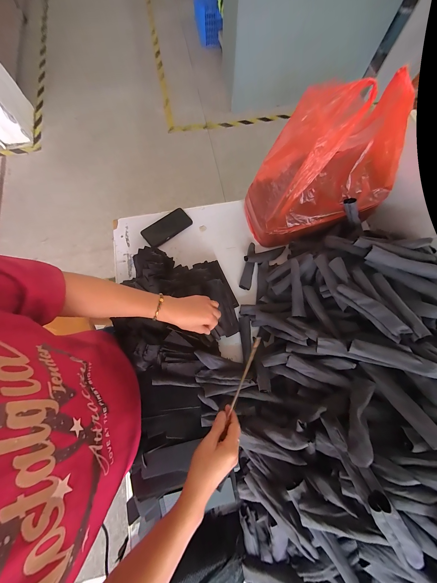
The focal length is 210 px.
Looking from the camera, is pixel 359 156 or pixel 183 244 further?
pixel 183 244

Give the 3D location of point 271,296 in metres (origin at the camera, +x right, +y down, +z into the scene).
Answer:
(0.157, 0.014, 0.607)

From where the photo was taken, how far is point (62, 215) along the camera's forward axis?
179.3cm

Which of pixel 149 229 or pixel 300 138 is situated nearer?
pixel 300 138

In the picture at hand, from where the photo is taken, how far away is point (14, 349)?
21.3 cm

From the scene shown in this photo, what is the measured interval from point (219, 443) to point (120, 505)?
120.1 cm

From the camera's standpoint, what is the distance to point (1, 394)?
18.2 centimetres

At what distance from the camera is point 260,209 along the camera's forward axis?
0.599 metres

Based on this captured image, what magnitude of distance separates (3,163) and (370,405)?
2875 millimetres

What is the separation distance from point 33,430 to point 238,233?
0.651 m

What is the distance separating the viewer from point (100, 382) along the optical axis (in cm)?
34.8

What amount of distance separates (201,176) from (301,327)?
6.826 ft

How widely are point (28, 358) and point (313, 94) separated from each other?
0.653 meters

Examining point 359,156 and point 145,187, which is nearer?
point 359,156

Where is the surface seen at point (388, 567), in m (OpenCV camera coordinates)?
(0.259, 0.421, 0.314)

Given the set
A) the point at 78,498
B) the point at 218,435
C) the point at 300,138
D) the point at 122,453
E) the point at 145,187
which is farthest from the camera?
the point at 145,187

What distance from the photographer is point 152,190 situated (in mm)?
2039

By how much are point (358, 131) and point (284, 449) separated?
2.619 ft

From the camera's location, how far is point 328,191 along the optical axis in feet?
1.844

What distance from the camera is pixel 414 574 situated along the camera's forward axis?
30.6 centimetres

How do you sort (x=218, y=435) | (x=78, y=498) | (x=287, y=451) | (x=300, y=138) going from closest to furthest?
(x=78, y=498), (x=218, y=435), (x=287, y=451), (x=300, y=138)

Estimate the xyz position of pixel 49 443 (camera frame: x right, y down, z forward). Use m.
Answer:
(-0.165, 0.149, 0.201)

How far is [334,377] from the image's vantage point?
17.21 inches
